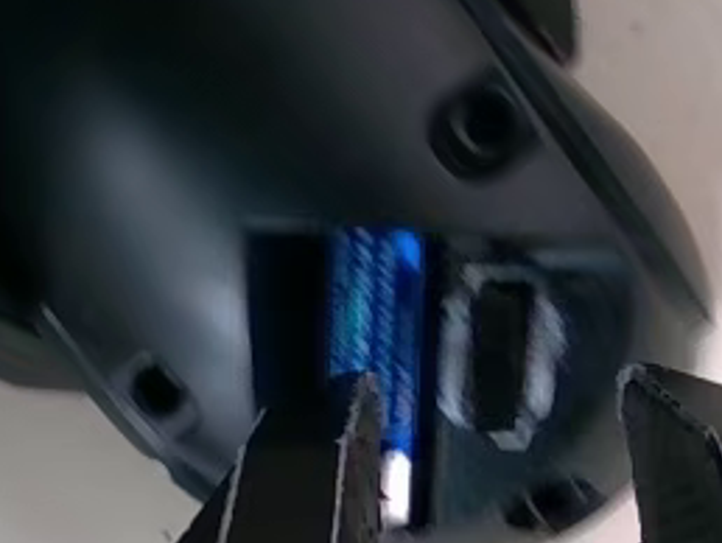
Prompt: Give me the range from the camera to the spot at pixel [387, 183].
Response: around 9.7 cm

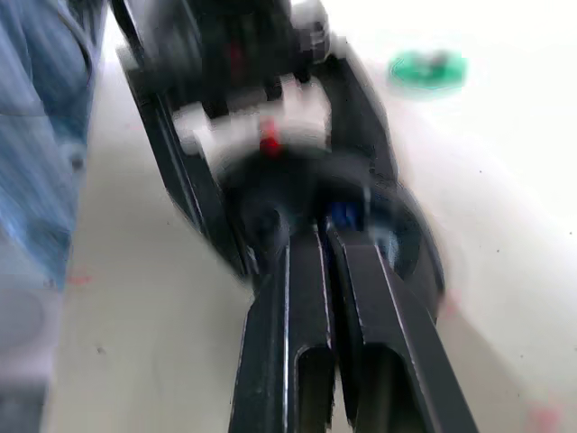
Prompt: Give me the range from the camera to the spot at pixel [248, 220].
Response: around 10.9 cm

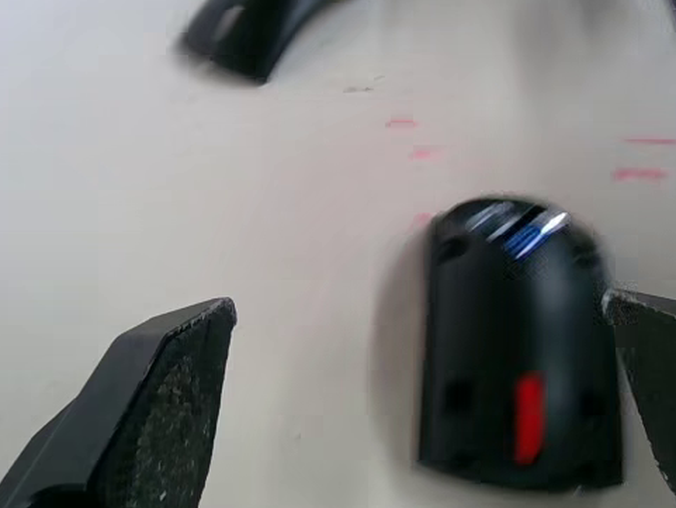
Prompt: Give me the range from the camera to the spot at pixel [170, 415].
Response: around 7.2 cm

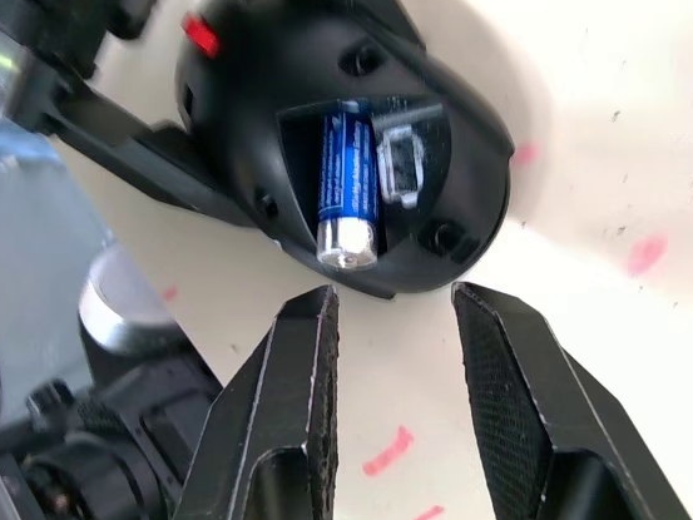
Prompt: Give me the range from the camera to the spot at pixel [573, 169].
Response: around 11.6 cm

